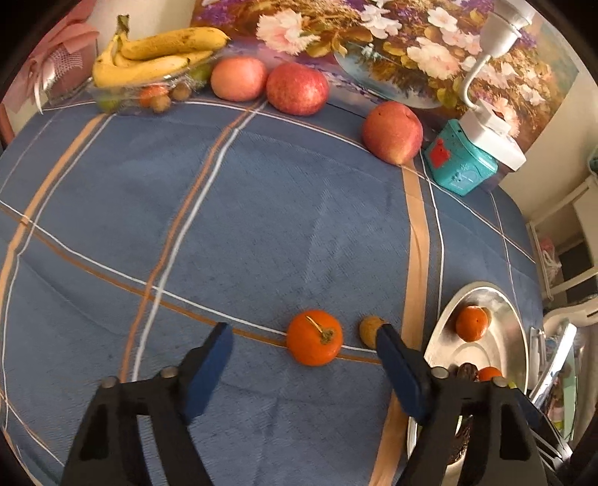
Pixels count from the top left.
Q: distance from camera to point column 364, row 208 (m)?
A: around 0.203 m
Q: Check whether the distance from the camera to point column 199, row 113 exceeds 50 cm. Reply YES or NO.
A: NO
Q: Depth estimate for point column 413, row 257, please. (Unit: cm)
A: around 19.7 cm
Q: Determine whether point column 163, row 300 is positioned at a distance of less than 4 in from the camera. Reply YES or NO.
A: NO
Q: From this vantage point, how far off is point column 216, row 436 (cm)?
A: around 11.3 cm
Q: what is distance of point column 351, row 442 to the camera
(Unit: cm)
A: around 13.1 cm
